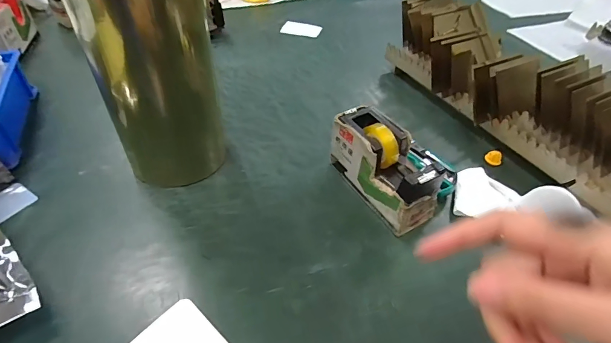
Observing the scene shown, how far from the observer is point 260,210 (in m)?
0.409

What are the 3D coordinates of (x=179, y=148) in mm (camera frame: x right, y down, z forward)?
(-148, -26, 413)

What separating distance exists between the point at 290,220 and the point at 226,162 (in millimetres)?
125

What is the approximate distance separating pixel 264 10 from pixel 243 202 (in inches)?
21.18

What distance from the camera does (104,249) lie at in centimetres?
35.8

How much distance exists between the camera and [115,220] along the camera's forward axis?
388 mm

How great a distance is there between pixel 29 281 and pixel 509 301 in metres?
0.376

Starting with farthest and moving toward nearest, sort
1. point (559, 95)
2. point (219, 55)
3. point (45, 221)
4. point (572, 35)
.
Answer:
point (572, 35)
point (219, 55)
point (559, 95)
point (45, 221)

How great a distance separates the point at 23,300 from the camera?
0.305 m

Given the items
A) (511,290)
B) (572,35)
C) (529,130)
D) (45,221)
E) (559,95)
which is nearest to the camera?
(511,290)

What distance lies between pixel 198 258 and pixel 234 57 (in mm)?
426

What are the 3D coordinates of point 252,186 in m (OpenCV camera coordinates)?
(-0.066, 0.018, 0.436)

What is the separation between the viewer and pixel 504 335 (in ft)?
0.606

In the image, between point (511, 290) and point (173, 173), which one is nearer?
point (511, 290)

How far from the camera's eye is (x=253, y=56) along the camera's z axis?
26.43 inches

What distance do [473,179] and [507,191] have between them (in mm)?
43

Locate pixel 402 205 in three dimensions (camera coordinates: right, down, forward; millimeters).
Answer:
(100, 35, 369)

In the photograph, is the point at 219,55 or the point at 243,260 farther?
the point at 219,55

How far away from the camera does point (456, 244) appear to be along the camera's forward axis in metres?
0.199

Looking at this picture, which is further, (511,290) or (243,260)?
(243,260)

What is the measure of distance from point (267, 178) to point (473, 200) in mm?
249

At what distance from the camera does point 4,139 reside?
424mm

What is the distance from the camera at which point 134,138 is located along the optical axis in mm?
389
